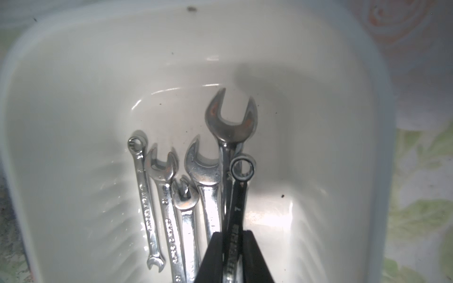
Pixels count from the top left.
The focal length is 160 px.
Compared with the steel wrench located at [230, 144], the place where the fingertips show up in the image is lower.
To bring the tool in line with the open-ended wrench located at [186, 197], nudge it left.
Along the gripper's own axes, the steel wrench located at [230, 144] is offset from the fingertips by 0.00 m right, 0.04 m up and 0.04 m forward.
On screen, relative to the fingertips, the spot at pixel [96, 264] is lower.
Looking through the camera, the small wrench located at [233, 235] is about 0.09 m away.
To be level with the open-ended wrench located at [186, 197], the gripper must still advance 0.04 m.
